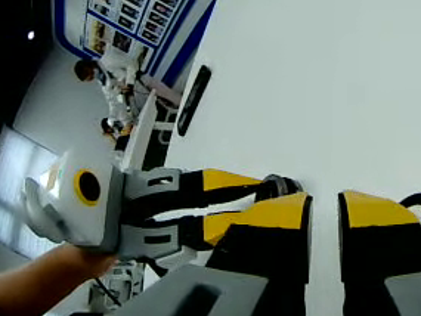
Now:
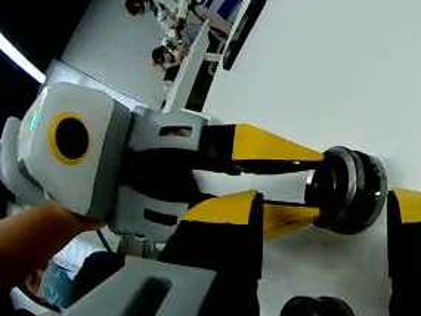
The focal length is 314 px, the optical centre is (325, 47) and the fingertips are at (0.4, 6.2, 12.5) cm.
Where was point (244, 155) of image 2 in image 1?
[212, 188]
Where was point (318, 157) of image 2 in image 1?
[258, 182]
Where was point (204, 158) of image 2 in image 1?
[182, 198]
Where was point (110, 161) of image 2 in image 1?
[114, 206]
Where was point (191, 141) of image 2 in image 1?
[173, 185]
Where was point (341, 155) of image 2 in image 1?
[275, 181]
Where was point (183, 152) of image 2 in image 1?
[168, 194]
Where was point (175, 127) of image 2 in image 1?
[158, 179]
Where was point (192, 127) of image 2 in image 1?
[172, 176]
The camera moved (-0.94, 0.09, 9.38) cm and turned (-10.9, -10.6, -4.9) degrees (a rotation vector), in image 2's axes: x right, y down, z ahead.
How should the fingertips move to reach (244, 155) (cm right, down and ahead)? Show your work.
In image 1: (212, 188)
Lens distortion: too large to triangulate
Estimated depth ≈ 14.5 cm
Right of the camera ≈ -4.0 cm
Down from the camera ≈ 5.4 cm
Offset = (right, down, depth) - fingertips = (-4.0, 5.4, 14.5) - (0.4, 6.2, 12.5) = (-4.4, -0.8, 2.0) cm
Between the fingers? no
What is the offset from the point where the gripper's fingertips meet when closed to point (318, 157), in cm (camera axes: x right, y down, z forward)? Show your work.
In image 1: (258, 182)
Lens distortion: too large to triangulate
Estimated depth ≈ 14.4 cm
Right of the camera ≈ -0.3 cm
Down from the camera ≈ 5.3 cm
Offset = (right, down, depth) - fingertips = (-0.3, 5.3, 14.4) - (0.4, 6.2, 12.5) = (-0.7, -0.9, 1.9) cm
Between the fingers? no
